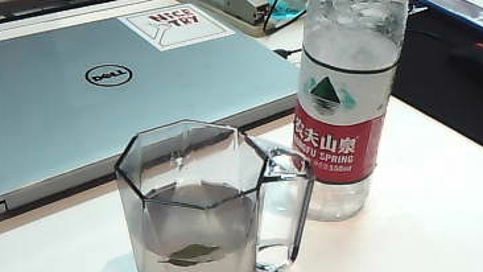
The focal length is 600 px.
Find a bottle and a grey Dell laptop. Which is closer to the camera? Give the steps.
Bottle: at (354, 29), depth ≈ 36.1 cm
Grey Dell laptop: at (16, 122), depth ≈ 46.8 cm
Comparison: 36.1 < 46.8
Closer to the camera: bottle
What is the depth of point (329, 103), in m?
0.389
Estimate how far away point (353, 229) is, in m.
0.443
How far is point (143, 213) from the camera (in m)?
0.298
